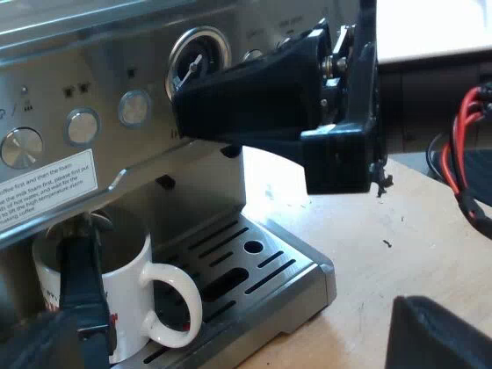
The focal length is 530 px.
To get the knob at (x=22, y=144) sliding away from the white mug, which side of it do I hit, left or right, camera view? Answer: right
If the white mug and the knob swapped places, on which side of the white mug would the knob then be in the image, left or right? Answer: right
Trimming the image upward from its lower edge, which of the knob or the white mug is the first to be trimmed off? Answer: the white mug
